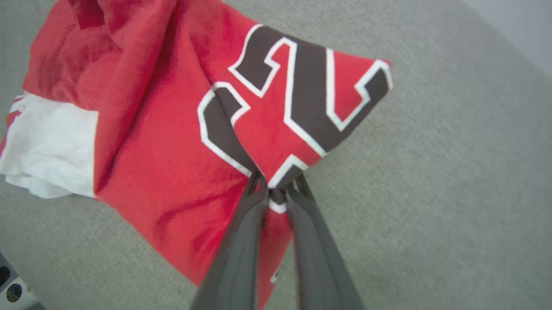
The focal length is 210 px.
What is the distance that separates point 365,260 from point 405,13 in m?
0.23

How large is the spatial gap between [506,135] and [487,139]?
0.03 metres

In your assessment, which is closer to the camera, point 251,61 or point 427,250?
point 251,61

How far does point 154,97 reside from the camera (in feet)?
0.38

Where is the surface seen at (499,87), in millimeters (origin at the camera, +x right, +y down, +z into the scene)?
(218, -63, 192)

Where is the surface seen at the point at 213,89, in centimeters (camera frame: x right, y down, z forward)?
(-3.1, -3.2, 10.6)

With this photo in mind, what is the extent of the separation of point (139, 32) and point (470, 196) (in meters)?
0.25

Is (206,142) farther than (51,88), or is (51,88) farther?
(51,88)

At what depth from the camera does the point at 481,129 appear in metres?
0.17

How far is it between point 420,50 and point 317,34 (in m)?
0.10

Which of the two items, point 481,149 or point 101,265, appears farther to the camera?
point 481,149

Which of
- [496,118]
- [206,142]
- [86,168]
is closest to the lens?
[206,142]

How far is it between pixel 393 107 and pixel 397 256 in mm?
112

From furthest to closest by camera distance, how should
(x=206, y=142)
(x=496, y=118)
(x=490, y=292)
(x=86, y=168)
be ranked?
(x=496, y=118), (x=490, y=292), (x=86, y=168), (x=206, y=142)

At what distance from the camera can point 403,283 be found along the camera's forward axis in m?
0.14

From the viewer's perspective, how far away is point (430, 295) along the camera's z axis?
14.2 centimetres

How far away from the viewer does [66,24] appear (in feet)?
0.42

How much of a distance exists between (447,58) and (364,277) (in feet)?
0.68

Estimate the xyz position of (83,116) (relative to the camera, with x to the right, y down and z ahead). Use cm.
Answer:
(-12.4, -2.3, 13.3)

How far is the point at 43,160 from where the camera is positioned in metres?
0.12

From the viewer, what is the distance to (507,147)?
0.17m

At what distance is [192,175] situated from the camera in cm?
10.8

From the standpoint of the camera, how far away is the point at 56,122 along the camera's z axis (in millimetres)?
133
